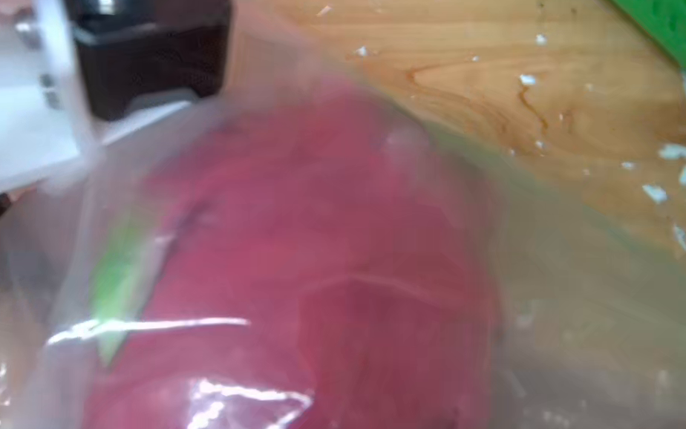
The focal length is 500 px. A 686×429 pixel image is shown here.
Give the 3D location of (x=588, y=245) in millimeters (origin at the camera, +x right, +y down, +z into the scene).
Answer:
(71, 9, 164)

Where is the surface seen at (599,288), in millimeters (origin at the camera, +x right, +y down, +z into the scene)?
(71, 21, 157)

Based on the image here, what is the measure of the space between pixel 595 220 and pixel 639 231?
11mm

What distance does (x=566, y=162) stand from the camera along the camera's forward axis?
0.589 ft

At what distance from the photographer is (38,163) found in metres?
0.096

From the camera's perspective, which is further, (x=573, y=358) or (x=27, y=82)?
(x=573, y=358)

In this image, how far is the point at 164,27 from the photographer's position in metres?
0.089

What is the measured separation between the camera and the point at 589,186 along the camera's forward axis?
0.173 m

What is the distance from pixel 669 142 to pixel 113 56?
0.167m

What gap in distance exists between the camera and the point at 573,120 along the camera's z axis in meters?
0.187

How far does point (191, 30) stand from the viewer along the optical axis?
0.300 ft

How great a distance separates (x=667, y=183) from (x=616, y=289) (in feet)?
0.122

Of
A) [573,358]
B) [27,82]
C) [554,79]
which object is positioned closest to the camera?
[27,82]

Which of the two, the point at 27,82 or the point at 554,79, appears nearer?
the point at 27,82

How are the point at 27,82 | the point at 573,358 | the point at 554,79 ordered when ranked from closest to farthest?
the point at 27,82 → the point at 573,358 → the point at 554,79

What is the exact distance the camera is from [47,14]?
8.6 cm

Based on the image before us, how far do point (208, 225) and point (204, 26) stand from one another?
0.113ft

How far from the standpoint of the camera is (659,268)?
157 millimetres

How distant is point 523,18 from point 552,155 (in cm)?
6.2

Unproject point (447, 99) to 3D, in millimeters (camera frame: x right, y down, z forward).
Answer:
(37, -39, 201)

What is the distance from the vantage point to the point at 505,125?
191mm

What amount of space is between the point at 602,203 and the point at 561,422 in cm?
6.6
